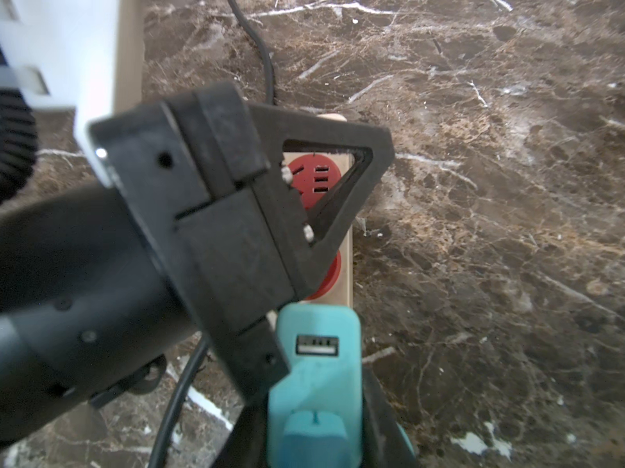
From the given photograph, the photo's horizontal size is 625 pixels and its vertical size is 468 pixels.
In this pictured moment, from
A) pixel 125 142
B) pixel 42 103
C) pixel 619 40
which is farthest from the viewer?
pixel 619 40

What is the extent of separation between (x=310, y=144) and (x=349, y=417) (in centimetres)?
8.3

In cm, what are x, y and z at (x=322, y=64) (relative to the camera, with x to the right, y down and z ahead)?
(0.9, -13.8, 22.7)

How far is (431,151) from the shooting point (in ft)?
0.584

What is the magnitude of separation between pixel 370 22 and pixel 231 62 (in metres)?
0.133

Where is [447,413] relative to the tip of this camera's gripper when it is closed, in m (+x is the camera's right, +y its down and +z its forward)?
(0.064, 0.031, 0.031)

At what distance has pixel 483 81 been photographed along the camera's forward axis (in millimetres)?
189

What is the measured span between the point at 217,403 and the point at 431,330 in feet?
0.408

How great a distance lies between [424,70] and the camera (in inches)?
8.01

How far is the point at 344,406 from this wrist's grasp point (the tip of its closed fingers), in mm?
26

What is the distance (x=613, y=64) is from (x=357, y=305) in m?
0.230

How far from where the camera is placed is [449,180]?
0.168 m

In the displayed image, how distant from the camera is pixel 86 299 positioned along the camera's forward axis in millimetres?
62

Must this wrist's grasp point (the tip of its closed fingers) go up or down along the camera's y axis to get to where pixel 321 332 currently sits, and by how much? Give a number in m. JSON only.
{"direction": "up", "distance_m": 0.023}

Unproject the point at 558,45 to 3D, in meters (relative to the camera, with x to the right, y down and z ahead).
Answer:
(0.179, -0.128, 0.188)

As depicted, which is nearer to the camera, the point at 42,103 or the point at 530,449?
the point at 42,103

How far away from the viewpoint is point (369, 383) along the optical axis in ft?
0.271

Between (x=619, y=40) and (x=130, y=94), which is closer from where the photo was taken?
(x=130, y=94)

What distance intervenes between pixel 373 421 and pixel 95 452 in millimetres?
180

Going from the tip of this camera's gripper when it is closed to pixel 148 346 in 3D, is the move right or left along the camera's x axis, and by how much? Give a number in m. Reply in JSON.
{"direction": "left", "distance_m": 0.046}

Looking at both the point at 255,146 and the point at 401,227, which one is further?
the point at 401,227

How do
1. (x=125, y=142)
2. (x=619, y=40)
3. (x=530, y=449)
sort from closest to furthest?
1. (x=125, y=142)
2. (x=530, y=449)
3. (x=619, y=40)

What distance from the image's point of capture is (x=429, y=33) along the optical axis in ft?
0.708

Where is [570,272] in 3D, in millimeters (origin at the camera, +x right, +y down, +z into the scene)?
(136, 19, 137)

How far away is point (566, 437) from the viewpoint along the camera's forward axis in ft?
0.379

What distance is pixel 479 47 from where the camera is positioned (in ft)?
0.659

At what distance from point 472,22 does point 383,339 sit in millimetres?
243
